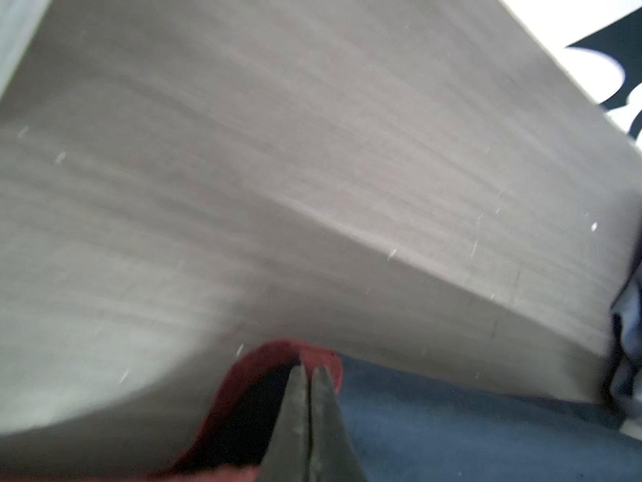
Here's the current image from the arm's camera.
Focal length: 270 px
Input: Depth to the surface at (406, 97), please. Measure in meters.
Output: 0.190 m
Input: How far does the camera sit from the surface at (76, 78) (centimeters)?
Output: 10.9 cm
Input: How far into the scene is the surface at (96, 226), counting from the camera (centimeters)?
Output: 11.7 cm
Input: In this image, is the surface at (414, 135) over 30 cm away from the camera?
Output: no
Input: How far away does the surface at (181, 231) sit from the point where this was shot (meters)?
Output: 0.132 m
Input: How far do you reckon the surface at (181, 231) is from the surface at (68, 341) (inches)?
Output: 2.6 in
